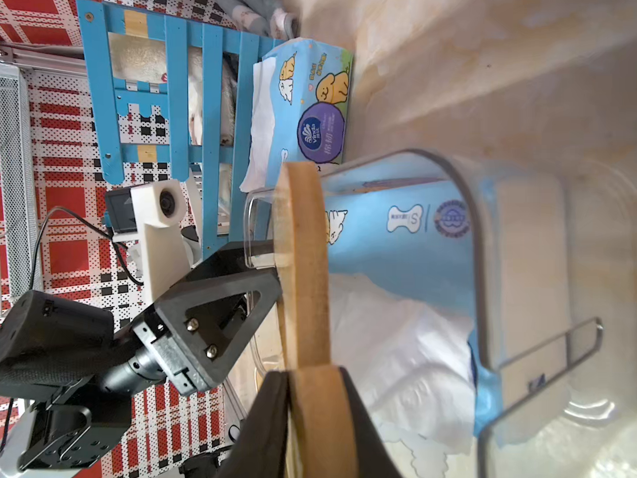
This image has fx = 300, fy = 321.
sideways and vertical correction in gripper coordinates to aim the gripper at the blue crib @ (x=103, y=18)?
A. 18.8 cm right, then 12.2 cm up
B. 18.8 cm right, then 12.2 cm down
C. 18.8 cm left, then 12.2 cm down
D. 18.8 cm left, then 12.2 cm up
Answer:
D
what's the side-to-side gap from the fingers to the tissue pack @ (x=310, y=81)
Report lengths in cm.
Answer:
0.4 cm right
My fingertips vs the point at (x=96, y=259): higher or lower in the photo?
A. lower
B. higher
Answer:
A
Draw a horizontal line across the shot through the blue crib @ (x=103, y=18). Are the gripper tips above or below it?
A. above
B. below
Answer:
B
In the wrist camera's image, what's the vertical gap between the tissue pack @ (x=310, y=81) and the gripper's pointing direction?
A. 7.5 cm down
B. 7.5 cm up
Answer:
B
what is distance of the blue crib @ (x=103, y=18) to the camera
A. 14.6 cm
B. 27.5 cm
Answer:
B
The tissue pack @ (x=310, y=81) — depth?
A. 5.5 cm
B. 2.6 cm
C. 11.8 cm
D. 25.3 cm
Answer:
D
